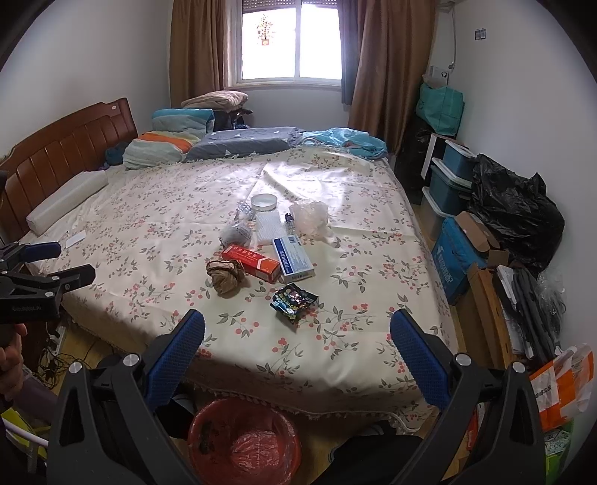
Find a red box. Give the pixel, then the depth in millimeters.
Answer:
(251, 262), 493 millimeters

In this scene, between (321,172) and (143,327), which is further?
(321,172)

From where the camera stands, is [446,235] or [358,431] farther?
[446,235]

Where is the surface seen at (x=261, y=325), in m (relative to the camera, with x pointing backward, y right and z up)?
(-0.407, -0.063, -0.144)

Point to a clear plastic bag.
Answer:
(310, 217)

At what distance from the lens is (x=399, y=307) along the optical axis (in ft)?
1.427

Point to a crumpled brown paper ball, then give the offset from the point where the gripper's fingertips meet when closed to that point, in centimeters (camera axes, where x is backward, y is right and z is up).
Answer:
(225, 277), offset (-30.9, -14.0, -2.2)

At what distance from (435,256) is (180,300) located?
139.5cm

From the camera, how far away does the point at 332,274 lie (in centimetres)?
50.6

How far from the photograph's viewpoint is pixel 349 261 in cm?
53.7

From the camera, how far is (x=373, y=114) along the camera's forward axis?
1754 millimetres

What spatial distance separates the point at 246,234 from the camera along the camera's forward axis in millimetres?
562

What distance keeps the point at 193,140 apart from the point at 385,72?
170.7cm

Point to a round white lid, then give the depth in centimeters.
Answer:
(264, 202), 73.6 centimeters

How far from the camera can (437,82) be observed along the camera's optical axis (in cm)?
133.3

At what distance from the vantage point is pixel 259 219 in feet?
2.125

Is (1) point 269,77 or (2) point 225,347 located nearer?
(2) point 225,347

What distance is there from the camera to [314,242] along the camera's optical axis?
58.9cm

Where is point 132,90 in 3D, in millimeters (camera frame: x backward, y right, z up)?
(-1384, -1556, 1508)

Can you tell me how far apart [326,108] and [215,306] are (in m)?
2.157

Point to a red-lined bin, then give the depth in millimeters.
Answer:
(244, 440), 597 millimeters

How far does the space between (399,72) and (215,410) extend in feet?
8.460

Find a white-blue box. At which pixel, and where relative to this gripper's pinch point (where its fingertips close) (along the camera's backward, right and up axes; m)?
[292, 259], offset (-0.382, -0.008, 0.010)
